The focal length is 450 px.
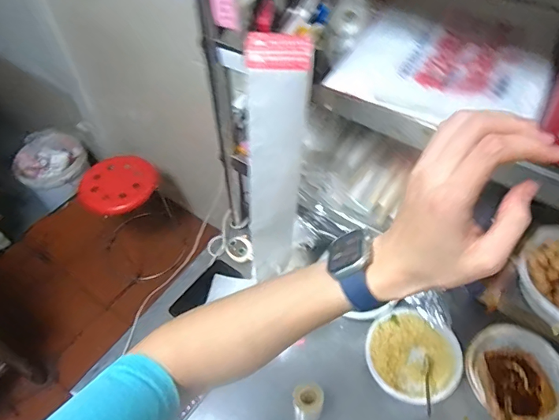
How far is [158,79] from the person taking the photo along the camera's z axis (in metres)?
1.993

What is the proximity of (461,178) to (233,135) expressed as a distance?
2.061 ft

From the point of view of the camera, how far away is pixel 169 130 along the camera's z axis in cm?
210.4

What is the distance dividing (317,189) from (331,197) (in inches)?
1.21

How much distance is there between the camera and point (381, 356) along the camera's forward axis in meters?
0.813

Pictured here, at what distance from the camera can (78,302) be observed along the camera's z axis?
6.082 ft

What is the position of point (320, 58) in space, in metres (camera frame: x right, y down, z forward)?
(0.053, -0.194, 0.571)

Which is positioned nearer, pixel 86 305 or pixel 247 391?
pixel 247 391

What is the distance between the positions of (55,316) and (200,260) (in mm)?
1128

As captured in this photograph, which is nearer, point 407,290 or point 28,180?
point 407,290

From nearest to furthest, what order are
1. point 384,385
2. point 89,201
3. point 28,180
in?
1. point 384,385
2. point 89,201
3. point 28,180

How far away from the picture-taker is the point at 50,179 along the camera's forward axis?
2.097 metres

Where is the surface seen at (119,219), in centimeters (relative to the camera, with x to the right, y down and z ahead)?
(-68.8, 3.9, 196.3)

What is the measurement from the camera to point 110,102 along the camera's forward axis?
2.115 metres

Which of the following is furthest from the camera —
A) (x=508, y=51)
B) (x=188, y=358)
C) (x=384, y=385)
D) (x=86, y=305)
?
(x=86, y=305)

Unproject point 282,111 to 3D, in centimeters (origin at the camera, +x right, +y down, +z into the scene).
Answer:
(0.5, -13.4, 61.2)

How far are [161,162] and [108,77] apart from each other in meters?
0.441

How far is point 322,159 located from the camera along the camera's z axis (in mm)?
791

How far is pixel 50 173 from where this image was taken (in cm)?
208.9

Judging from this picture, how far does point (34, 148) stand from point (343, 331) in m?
1.818

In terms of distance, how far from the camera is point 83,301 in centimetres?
185.8

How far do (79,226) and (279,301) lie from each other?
73.16 inches
